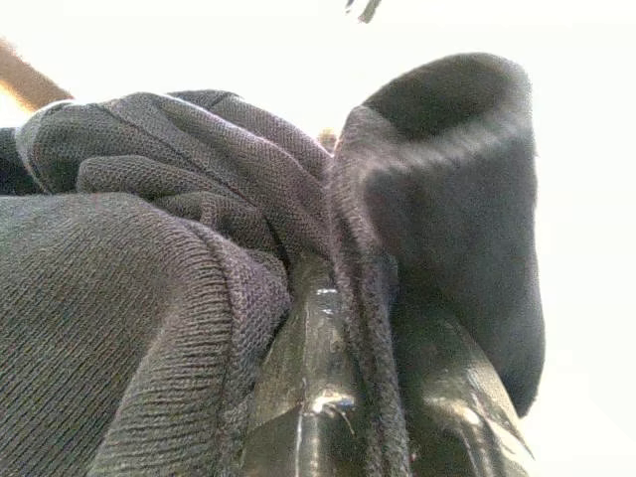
Prompt: Farther one, the spot at (277, 340) or the spot at (246, 170)?
Response: the spot at (246, 170)

Prompt: Farther one, the spot at (16, 409) or the spot at (95, 165)?
Response: the spot at (95, 165)

Prompt: Farther one, the spot at (134, 384) or the spot at (304, 156)?
Response: the spot at (304, 156)

Prompt: Compute the depth of the spot at (113, 136) in camera coordinates.
Response: approx. 3.8 in

